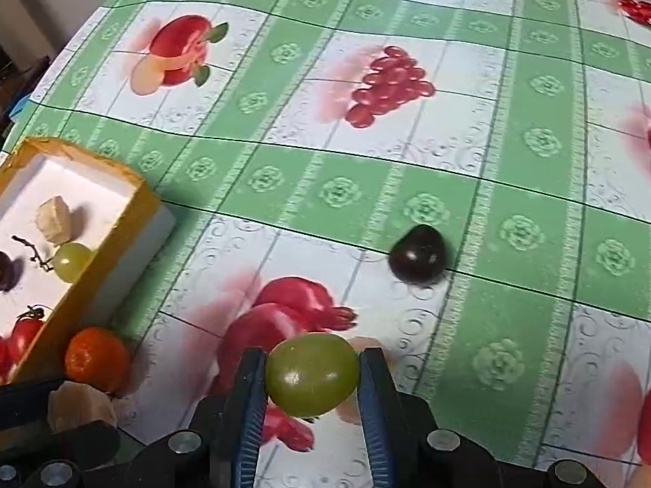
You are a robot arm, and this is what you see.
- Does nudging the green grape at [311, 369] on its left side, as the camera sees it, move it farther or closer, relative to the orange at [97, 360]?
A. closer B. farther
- B
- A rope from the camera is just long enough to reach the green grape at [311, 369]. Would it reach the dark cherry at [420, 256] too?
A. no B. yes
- A
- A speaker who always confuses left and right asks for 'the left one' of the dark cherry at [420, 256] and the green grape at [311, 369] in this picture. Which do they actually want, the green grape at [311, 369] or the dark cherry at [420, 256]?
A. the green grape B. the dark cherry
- B
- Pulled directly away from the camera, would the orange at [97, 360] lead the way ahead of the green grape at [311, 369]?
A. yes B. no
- A
